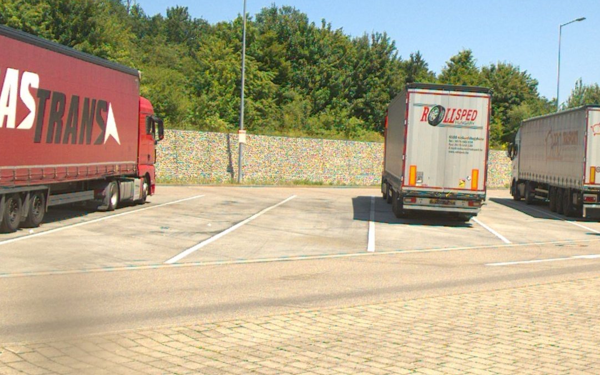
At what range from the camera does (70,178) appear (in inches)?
897

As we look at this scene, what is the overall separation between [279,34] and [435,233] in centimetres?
3599

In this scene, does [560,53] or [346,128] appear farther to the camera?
[560,53]

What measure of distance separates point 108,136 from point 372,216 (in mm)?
8821

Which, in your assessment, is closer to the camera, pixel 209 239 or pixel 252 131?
pixel 209 239

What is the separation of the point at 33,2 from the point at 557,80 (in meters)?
39.6

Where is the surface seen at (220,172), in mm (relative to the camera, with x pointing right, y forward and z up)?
(-4192, 48321, 770)

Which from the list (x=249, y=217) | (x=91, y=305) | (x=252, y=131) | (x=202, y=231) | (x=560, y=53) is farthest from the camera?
(x=560, y=53)

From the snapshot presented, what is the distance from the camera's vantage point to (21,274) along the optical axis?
1400 centimetres

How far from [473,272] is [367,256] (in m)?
3.69

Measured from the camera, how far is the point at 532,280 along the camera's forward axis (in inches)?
519

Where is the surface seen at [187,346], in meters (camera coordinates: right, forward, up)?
(-0.91, 7.39, -1.23)

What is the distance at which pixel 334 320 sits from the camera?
871 cm

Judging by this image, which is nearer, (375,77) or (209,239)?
(209,239)

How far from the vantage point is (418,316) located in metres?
8.98

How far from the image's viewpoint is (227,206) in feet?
103

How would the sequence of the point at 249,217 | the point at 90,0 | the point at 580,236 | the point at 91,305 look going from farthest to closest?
1. the point at 90,0
2. the point at 249,217
3. the point at 580,236
4. the point at 91,305

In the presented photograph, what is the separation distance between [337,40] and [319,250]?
42118mm

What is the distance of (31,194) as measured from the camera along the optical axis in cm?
2045

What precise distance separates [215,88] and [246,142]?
3.73 meters

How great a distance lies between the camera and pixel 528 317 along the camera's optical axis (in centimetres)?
904

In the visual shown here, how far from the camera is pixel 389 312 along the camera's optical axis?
9.17 meters

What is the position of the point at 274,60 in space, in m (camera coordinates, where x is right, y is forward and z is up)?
(-1.55, 56.28, 7.50)
